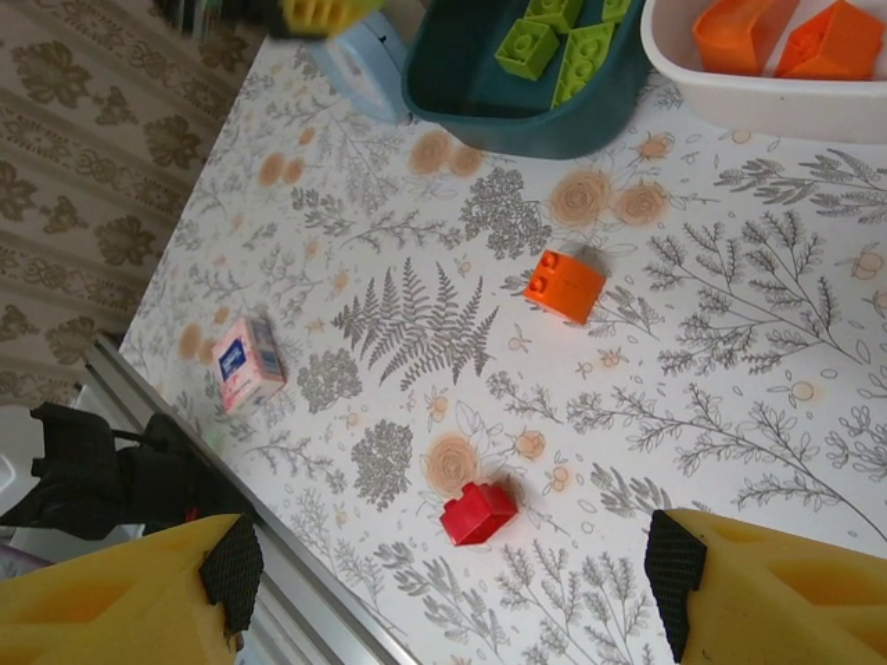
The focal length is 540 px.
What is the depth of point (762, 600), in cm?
6.2
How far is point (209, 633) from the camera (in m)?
0.07
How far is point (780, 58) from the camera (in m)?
0.29
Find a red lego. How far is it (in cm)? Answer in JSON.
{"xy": [481, 511], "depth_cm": 30.1}
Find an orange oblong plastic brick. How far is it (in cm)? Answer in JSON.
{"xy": [738, 33], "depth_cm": 28.8}
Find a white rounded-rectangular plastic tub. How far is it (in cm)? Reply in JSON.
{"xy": [846, 111], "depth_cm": 24.1}
